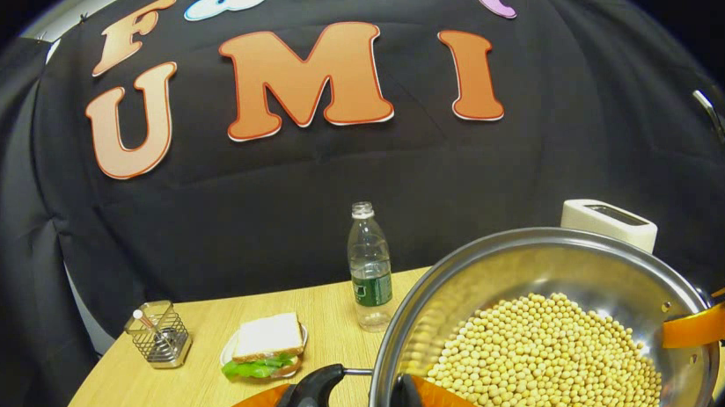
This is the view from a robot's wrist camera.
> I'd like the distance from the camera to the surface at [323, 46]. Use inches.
17.3 in from the camera.
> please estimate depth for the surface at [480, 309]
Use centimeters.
I'd estimate 17.5 cm.
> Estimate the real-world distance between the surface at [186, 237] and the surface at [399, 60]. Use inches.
Somewhere around 23.3 in.
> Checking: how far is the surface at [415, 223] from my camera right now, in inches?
About 22.7 in.
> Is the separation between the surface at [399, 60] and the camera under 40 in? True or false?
true
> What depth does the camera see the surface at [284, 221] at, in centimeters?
I'd estimate 53.2 cm.
